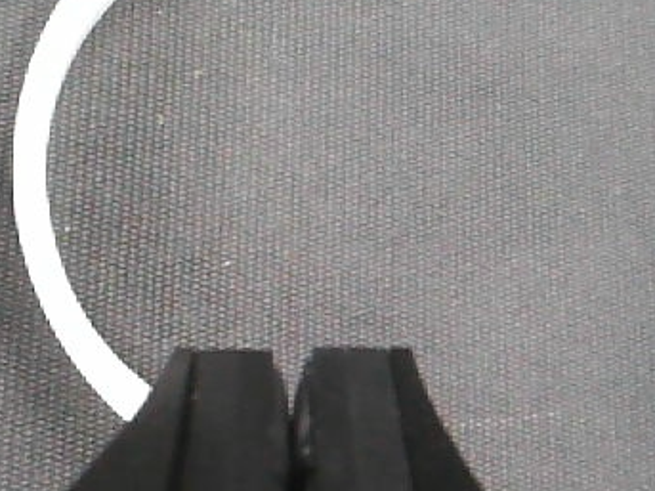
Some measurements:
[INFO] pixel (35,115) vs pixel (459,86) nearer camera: pixel (35,115)
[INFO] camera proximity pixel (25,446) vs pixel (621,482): pixel (25,446)
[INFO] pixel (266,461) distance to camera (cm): 9
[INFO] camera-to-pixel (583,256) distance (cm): 29
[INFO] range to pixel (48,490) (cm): 24
